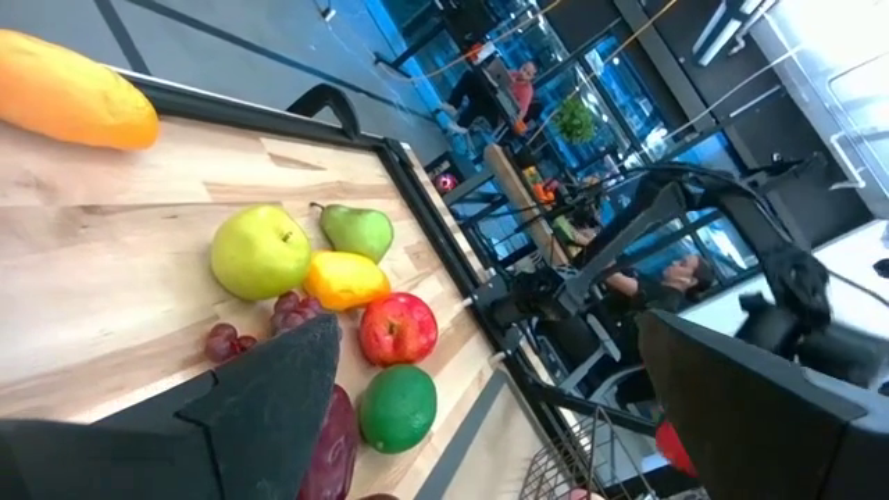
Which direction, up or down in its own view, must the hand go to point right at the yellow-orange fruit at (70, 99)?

up

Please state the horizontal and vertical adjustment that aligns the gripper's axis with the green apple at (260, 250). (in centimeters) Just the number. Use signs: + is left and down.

[+15.8, +6.1]

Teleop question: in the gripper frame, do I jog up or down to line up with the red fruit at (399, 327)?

down

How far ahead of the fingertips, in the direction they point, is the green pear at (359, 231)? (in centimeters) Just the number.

39.4

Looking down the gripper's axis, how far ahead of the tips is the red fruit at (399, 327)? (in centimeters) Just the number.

30.6

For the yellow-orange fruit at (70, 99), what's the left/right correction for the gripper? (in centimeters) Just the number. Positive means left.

+25.3

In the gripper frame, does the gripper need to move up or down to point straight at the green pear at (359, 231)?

down

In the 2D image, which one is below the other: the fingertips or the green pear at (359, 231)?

the fingertips

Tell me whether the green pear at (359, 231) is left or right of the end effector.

left

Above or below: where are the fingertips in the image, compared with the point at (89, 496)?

above

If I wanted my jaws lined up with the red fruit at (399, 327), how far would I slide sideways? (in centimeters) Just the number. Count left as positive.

+6.1

